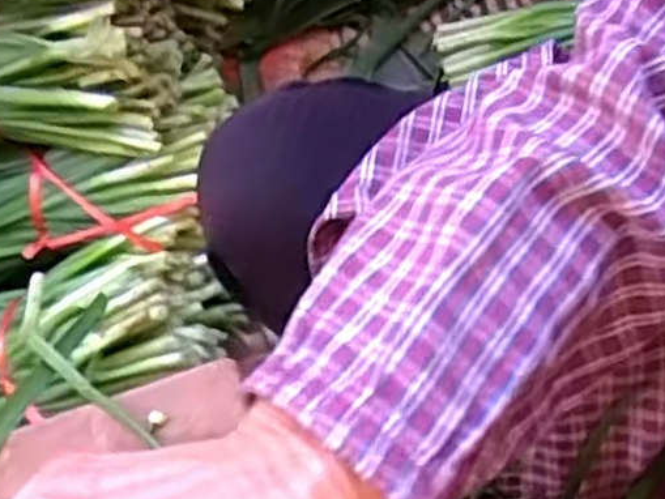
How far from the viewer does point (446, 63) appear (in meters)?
0.721

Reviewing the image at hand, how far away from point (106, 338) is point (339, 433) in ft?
1.078

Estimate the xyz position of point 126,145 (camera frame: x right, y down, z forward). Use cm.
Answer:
(-12.6, -6.5, 60.6)

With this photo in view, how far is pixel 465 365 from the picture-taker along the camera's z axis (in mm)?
264

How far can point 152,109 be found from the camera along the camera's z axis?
59.8cm

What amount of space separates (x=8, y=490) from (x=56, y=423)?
28mm

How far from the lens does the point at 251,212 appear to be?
14.72 inches

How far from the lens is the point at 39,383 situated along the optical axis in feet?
1.239

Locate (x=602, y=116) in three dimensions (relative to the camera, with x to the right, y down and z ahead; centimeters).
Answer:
(8.6, -4.2, 30.2)

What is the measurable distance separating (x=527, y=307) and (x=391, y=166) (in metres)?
0.101

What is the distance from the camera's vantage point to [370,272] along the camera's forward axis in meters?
0.290

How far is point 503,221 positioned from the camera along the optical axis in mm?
276

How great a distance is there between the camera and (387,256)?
292 mm

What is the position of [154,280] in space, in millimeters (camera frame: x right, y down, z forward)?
(-99, 16, 559)

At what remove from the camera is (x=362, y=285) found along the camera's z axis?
11.19 inches
